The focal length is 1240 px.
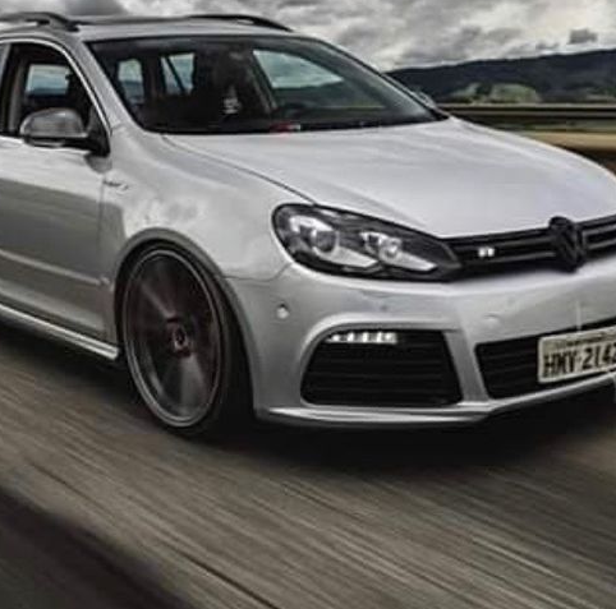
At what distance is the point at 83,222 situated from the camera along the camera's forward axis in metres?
4.67

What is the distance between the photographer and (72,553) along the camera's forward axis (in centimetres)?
330

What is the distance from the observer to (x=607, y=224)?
4160mm

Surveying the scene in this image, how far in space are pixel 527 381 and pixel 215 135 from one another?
59.1 inches

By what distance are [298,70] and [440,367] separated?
2146 millimetres

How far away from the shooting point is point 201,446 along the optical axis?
4.18 metres

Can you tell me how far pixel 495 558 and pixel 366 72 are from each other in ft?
9.81

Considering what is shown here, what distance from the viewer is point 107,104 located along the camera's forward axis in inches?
186

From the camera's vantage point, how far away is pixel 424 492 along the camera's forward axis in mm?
3700

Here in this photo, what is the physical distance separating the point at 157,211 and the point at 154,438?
2.59 feet

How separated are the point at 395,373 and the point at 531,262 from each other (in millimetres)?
550

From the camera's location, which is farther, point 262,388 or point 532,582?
point 262,388

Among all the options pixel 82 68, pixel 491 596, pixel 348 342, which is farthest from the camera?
pixel 82 68

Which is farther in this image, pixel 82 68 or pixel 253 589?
pixel 82 68

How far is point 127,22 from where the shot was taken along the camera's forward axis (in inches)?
213

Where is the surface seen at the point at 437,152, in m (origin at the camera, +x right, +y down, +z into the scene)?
(0.46, -0.54, 4.40)

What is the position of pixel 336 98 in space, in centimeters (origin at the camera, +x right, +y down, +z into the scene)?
(12, -85, 515)

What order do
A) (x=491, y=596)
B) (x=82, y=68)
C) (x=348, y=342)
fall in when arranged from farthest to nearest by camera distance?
1. (x=82, y=68)
2. (x=348, y=342)
3. (x=491, y=596)

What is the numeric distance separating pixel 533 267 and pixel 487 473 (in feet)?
2.14

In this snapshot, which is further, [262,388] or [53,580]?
[262,388]

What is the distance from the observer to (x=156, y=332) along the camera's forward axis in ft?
14.4

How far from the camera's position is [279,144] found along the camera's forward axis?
4393 millimetres

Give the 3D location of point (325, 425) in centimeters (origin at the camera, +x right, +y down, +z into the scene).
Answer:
(5, 38, 384)
